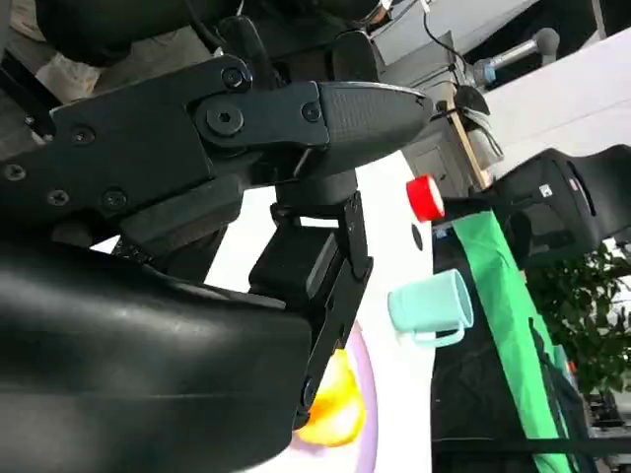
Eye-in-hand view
Q1. Camera-to-point at 321,419 range, in cm? Number only.
A1. 26

Q2. At what distance from the camera does the point at 317,414 appear, in cm? Number only.
A2. 26

